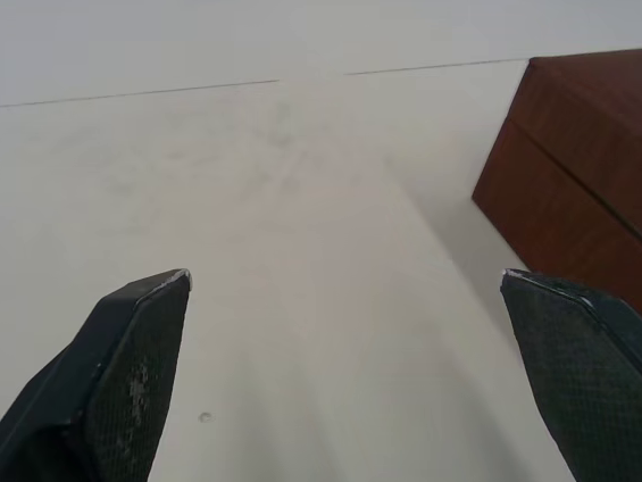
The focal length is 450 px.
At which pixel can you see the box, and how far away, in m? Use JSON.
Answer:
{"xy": [591, 161], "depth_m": 0.177}

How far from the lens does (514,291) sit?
0.310 feet

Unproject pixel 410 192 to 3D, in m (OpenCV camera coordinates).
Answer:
(0.049, -0.027, 0.250)

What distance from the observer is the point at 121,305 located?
0.071 metres

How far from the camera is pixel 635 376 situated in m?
0.062

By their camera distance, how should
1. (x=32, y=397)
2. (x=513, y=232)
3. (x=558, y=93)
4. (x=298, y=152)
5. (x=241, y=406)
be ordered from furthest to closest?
(x=298, y=152) > (x=513, y=232) > (x=558, y=93) > (x=241, y=406) > (x=32, y=397)

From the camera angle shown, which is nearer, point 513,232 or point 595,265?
point 595,265

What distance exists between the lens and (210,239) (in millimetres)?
213

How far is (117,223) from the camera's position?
21.5 cm

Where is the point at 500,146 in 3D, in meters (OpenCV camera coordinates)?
(0.088, -0.047, 0.224)

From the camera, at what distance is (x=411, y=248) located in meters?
0.223

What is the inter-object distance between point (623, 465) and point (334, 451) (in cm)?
10.1

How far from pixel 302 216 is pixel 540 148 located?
113 mm

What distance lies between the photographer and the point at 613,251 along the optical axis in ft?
0.568

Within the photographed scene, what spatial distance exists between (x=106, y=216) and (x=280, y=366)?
118 millimetres

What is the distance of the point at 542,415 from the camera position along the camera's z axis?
0.278ft

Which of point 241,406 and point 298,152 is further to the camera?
point 298,152

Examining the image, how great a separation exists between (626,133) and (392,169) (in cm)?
12.2
